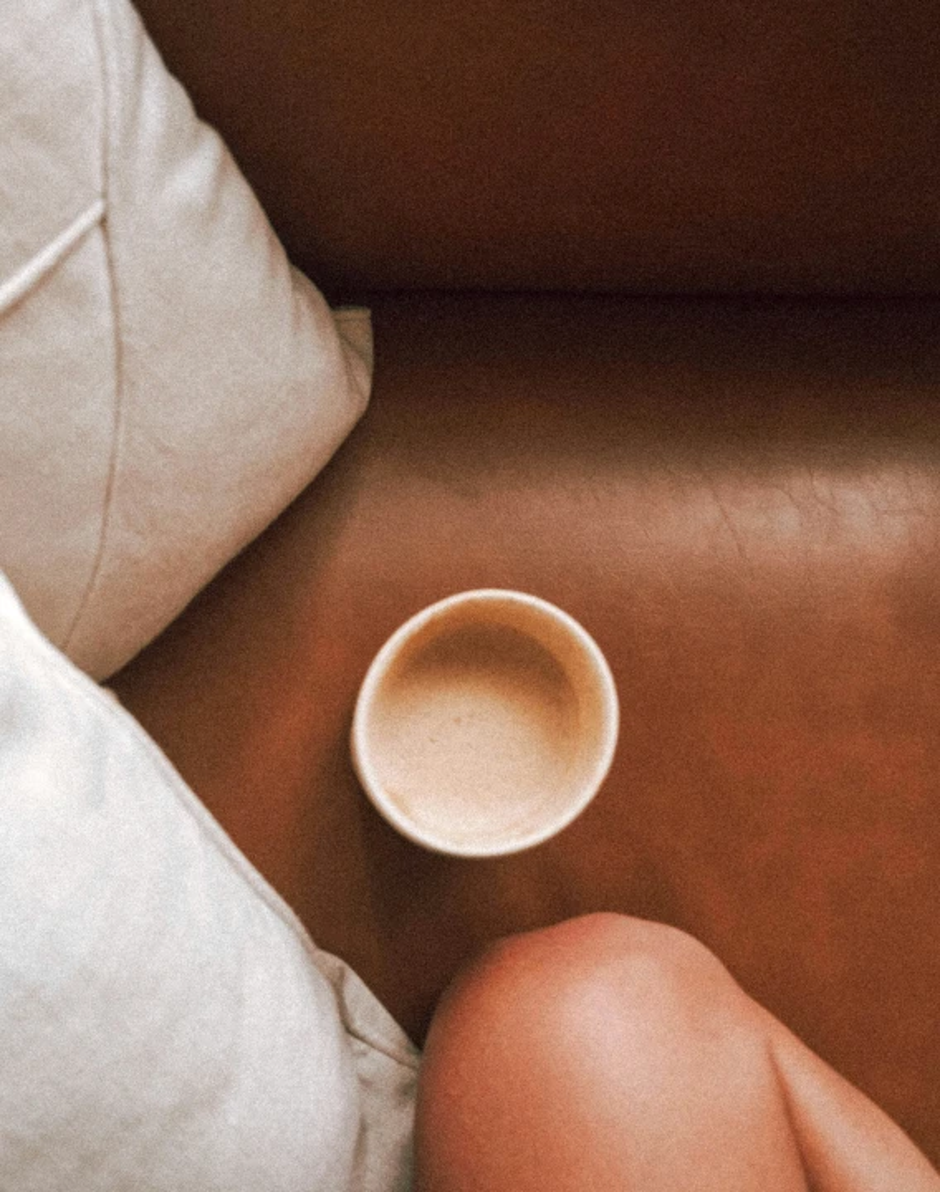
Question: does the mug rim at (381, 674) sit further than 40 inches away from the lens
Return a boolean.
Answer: false

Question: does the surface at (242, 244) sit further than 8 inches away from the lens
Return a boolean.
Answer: true

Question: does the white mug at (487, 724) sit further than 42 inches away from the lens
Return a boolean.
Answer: false

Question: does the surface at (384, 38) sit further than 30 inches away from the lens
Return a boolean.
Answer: false

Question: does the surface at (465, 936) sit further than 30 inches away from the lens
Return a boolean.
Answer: false

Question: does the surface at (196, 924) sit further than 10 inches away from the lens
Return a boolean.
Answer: true

